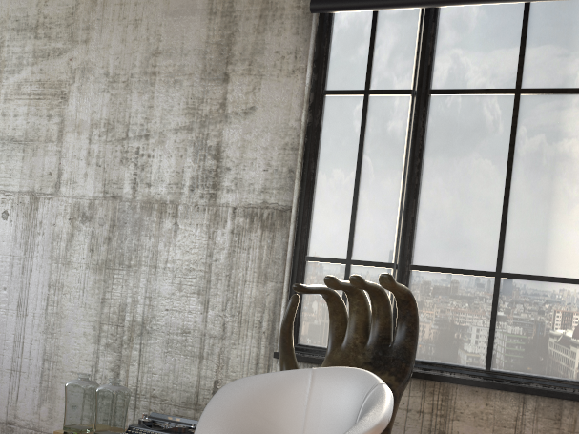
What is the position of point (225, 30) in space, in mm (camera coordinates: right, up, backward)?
(-416, 1202, -5584)

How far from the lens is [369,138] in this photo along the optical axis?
521cm

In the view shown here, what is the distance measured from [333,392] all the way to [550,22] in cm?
250

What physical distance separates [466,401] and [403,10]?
7.69 ft

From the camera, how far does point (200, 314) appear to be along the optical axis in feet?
17.7

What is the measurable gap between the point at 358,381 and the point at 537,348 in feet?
4.69

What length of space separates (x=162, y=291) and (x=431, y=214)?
5.96ft

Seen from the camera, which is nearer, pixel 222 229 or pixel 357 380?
pixel 357 380

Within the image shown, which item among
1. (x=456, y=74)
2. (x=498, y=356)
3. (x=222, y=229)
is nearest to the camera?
(x=498, y=356)

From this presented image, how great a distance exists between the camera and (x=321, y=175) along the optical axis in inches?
209

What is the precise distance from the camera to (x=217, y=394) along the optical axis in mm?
3902

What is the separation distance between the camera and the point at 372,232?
5127mm

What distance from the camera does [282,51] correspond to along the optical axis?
5402 millimetres

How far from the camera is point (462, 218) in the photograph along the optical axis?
493cm

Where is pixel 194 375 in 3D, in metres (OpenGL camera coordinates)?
(-0.61, -1.02, -5.36)

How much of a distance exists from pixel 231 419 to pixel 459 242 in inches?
73.2

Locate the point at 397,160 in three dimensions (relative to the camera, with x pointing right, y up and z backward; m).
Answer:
(0.64, 0.33, -5.13)

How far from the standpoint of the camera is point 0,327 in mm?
6023

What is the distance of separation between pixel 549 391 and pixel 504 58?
1.89 metres

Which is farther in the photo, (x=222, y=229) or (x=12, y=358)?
(x=12, y=358)

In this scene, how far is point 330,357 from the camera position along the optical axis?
4.57m

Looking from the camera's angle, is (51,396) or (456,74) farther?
(51,396)

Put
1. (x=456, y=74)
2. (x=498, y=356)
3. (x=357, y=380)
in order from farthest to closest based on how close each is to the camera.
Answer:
(x=456, y=74), (x=498, y=356), (x=357, y=380)
